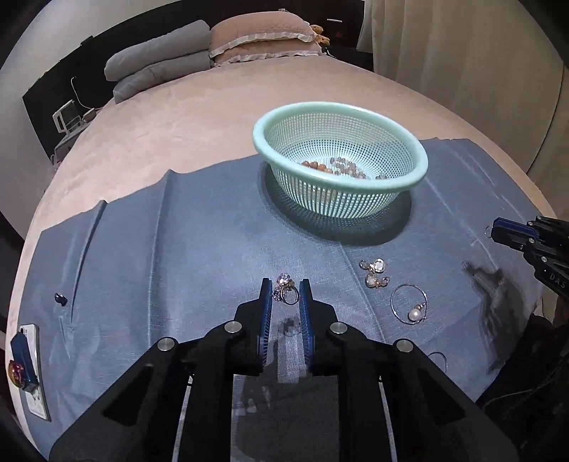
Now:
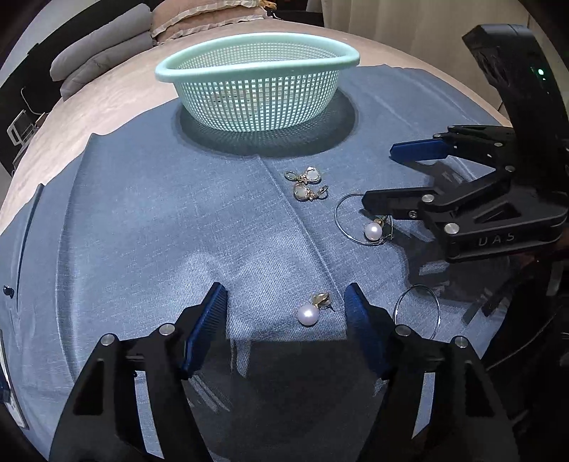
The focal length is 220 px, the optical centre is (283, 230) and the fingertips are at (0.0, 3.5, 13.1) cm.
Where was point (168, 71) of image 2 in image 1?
[268, 149]
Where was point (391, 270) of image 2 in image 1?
[421, 342]
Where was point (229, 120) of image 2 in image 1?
[317, 206]
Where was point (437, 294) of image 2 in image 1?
[449, 358]
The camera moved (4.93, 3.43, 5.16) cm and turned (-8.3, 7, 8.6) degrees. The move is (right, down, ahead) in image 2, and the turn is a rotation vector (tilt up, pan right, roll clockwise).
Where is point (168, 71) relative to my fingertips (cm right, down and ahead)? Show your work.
In image 1: (268, 149)
Lens distortion: too large to triangulate
Depth ~ 12.1 cm
Right of the camera ~ -9.1 cm
Down from the camera ~ -12.6 cm
From the fingertips = (right, down, depth) - fingertips = (-9.1, -12.6, 12.1) - (0.0, 3.5, 13.1) = (-9.1, -16.1, -1.0) cm
Would closing now pinch that exact spot? no
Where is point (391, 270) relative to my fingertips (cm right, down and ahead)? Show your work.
In image 1: (421, 342)
Lens distortion: too large to triangulate
Depth ~ 12.6 cm
Right of the camera ~ 6.8 cm
Down from the camera ~ 2.6 cm
From the fingertips = (right, down, depth) - fingertips = (6.8, 2.6, 12.6) - (0.0, 3.5, 13.1) = (6.8, -0.9, -0.5) cm
Would closing now pinch that exact spot? no
